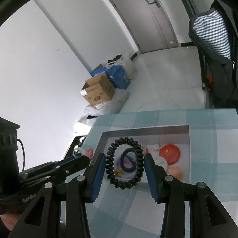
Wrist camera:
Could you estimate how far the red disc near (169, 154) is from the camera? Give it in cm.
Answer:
19.7
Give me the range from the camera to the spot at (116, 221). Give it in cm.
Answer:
15.2
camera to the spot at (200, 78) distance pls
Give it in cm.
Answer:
85.9
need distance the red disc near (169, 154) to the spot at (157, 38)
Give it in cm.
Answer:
231.3
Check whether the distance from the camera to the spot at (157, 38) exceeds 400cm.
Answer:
No
